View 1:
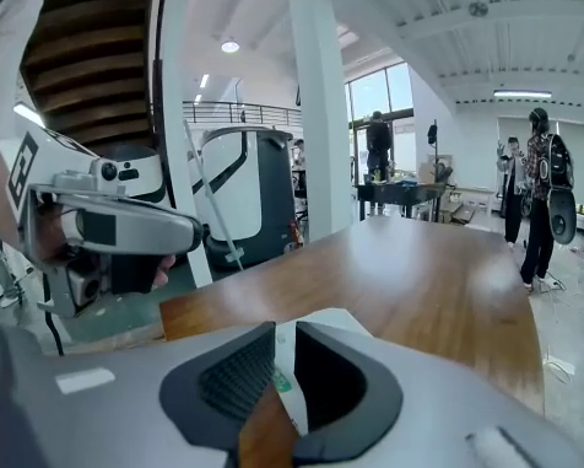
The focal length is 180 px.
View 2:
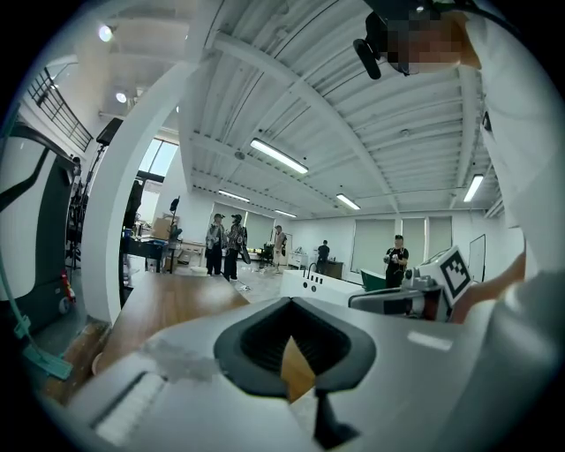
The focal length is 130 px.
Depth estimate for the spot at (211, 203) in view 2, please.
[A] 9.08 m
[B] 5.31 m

B

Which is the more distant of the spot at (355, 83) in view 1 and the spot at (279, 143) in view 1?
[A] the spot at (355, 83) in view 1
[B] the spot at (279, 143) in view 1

A

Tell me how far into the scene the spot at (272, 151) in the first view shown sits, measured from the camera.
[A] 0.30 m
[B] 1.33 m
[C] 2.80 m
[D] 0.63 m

B

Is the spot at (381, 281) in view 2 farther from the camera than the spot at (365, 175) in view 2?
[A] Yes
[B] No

A

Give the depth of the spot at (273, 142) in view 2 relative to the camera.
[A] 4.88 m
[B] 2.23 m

B

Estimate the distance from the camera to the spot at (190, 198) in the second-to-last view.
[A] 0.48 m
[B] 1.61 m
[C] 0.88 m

C

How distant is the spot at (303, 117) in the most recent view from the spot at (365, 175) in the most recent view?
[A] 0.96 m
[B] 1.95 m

B

